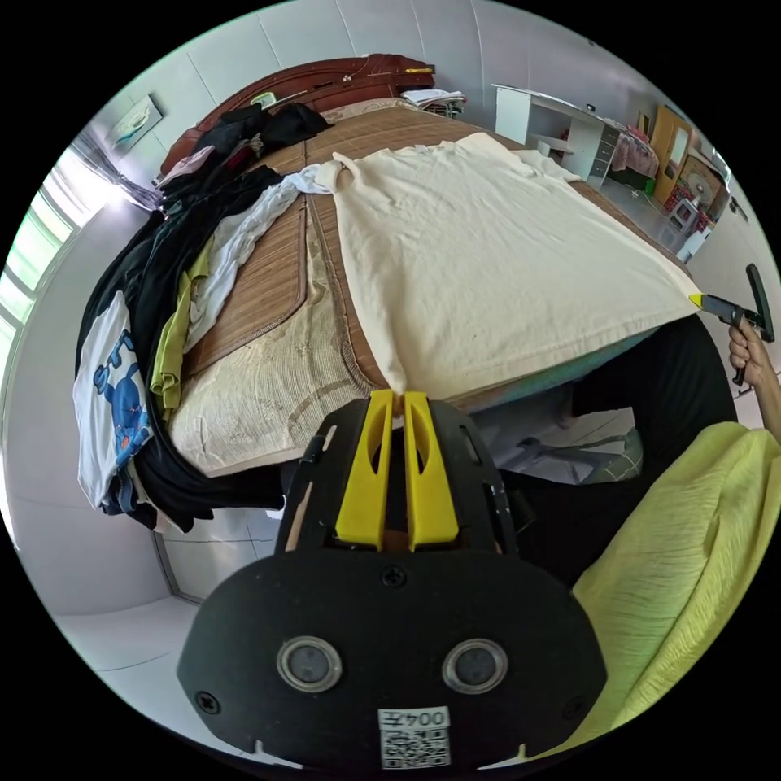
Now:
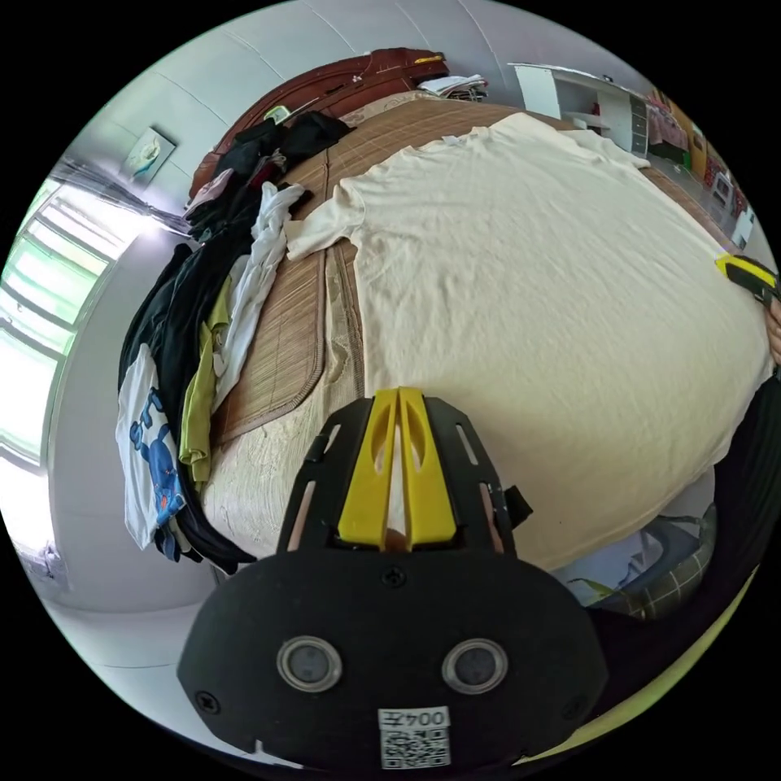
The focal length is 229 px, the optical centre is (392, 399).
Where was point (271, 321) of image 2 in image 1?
[251, 274]
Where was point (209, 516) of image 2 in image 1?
[177, 441]
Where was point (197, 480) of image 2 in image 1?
[167, 407]
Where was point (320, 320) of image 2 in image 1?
[302, 268]
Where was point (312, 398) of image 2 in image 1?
[297, 315]
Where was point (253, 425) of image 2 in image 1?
[233, 348]
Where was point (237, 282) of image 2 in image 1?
[222, 243]
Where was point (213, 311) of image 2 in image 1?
[195, 264]
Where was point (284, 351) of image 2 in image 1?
[266, 291]
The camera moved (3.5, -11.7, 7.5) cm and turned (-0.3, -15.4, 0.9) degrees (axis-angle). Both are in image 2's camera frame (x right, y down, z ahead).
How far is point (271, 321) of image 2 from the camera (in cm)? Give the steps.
In image 1: (251, 274)
Lens distortion: too large to triangulate
Estimated depth ≈ 36.0 cm
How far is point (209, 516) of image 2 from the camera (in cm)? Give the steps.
In image 1: (177, 441)
Lens distortion: too large to triangulate
Estimated depth ≈ 26.6 cm
